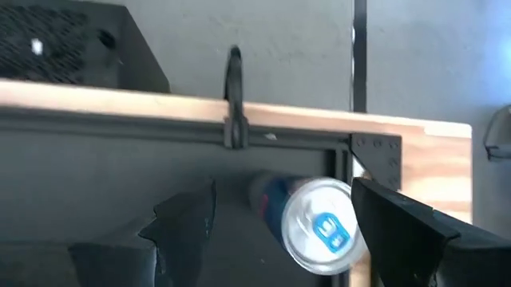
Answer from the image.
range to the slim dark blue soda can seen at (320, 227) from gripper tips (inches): 1.9
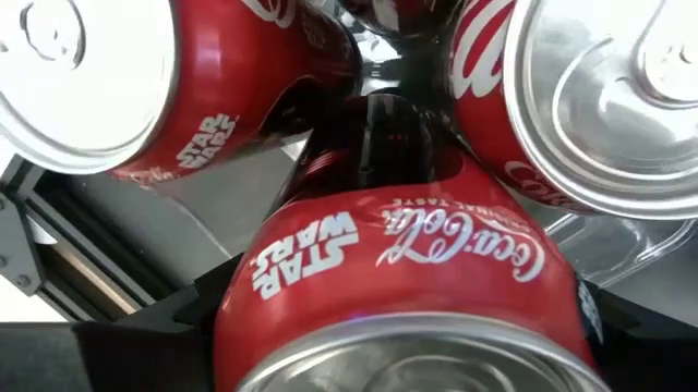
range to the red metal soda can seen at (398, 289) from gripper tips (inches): 2.2
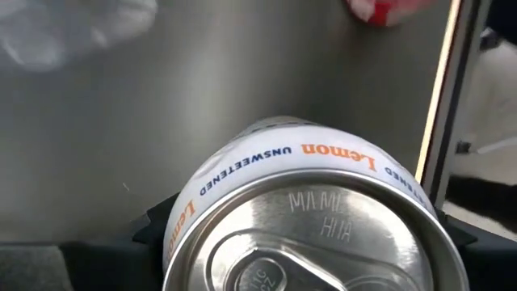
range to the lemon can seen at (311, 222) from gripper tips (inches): 2.3
